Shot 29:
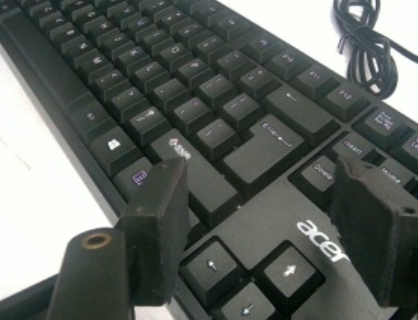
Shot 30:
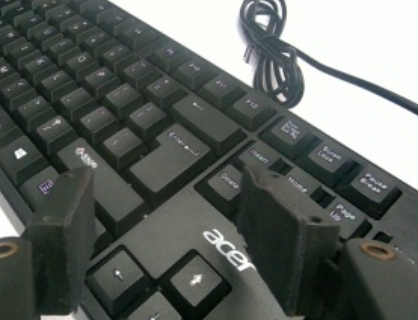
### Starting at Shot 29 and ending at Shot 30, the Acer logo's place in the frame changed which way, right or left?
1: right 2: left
2

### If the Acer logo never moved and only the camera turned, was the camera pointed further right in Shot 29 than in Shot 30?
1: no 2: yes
1

